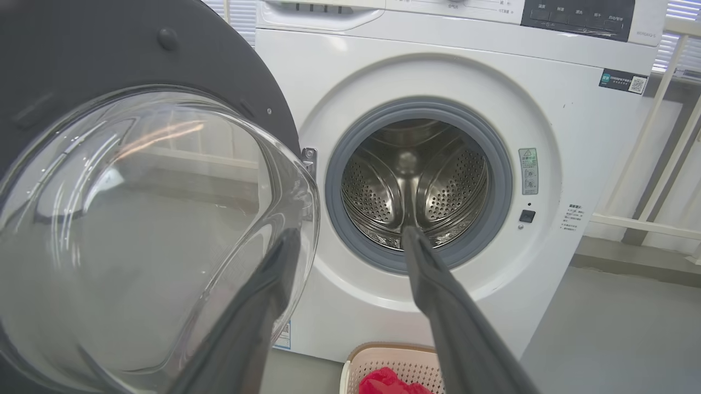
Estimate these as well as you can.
Question: What's the distance from my viewpoint to the point at (330, 315)? (in millimetres) Return JSON.
Answer: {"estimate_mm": 604}

Question: Depth of the point at (480, 127) from the viewer? (in millimetres) Return JSON.
Answer: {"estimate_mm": 434}

Question: Checking: how far is the point at (359, 157) from my camera right now? (in millimetres) Return JSON.
Answer: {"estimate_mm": 513}

Question: Compared to the point at (349, 176), how much farther from the lens is the point at (603, 343)? (in millimetres) Return JSON.
Answer: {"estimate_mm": 374}

Question: Less than 800 millimetres between the lens and the point at (547, 45)? Return JSON.
Answer: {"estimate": true}

Question: Roughly how far is the point at (330, 315) from the point at (603, 343) in the actual scene? (in millimetres) Return JSON.
Answer: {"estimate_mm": 1007}

Question: Looking at this photo, what's the depth of the point at (293, 23)? (in millimetres) Return JSON.
Answer: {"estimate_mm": 409}

